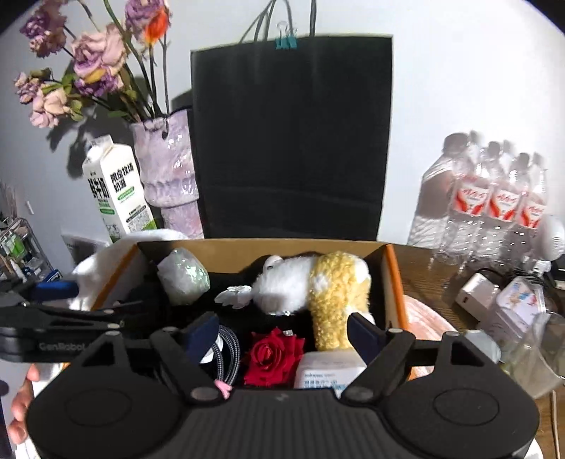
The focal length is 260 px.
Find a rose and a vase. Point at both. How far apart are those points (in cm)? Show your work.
Rose: at (272, 357), depth: about 20.7 cm
Vase: at (170, 170), depth: about 35.0 cm
Offset across the image: about 26.4 cm
Depth offset = 35.0 - 20.7 = 14.3 cm
Distance = sqrt(offset across the image^2 + depth offset^2) = sqrt(26.4^2 + 14.3^2) = 30.0 cm
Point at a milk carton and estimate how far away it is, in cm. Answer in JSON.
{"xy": [117, 191], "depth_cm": 35.3}
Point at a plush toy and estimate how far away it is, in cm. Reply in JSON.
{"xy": [283, 286], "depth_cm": 24.7}
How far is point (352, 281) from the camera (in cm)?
22.1
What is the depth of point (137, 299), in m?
0.262
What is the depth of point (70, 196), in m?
0.677
